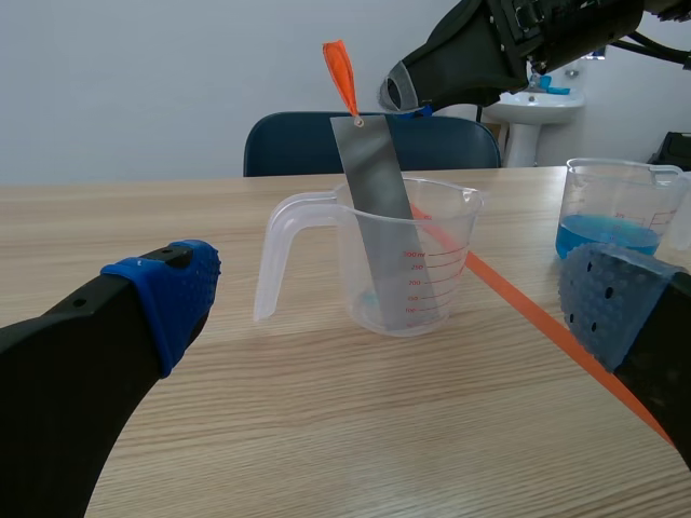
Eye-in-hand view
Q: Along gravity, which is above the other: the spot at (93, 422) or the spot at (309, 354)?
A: The spot at (93, 422).
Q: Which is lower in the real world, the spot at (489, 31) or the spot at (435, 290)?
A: The spot at (435, 290).
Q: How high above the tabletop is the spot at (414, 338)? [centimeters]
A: 0.0 cm.
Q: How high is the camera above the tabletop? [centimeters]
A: 16.6 cm.
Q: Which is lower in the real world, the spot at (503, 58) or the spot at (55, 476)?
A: The spot at (55, 476).
